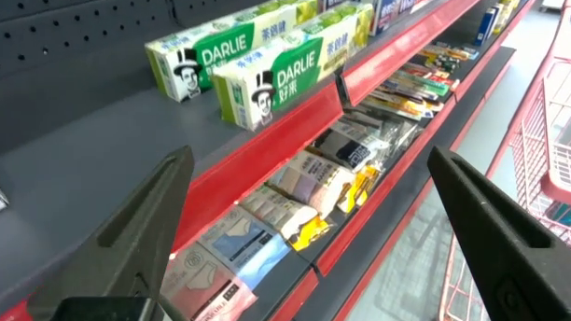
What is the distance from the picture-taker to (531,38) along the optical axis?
2.458m

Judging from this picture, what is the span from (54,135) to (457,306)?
3.924 ft

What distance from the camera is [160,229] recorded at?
0.321 feet

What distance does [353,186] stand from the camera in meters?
0.709

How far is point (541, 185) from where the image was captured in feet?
1.720

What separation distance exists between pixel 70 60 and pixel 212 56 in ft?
0.771

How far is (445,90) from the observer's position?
1.075m

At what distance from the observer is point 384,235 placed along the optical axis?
1.088 m

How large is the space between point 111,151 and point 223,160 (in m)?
0.105

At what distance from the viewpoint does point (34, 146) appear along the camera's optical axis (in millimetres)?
283

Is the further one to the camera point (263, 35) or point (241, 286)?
point (241, 286)

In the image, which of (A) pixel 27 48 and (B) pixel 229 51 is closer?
(B) pixel 229 51

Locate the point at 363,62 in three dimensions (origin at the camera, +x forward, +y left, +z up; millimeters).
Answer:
(368, -93, 117)

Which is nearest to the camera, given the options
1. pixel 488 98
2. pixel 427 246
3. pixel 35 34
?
pixel 35 34

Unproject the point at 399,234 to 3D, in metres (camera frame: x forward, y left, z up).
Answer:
(1.140, -0.429, -0.280)

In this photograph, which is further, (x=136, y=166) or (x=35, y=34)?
(x=35, y=34)

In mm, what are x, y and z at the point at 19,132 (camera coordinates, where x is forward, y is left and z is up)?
(299, 256, 26)

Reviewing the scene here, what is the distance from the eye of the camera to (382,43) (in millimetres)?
400

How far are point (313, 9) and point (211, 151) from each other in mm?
256

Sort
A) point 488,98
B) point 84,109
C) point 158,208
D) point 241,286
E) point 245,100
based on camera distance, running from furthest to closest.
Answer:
point 488,98
point 241,286
point 84,109
point 245,100
point 158,208

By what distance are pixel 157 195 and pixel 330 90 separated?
10.28 inches

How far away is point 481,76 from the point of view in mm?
1820

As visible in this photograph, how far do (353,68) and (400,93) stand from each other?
73.1cm
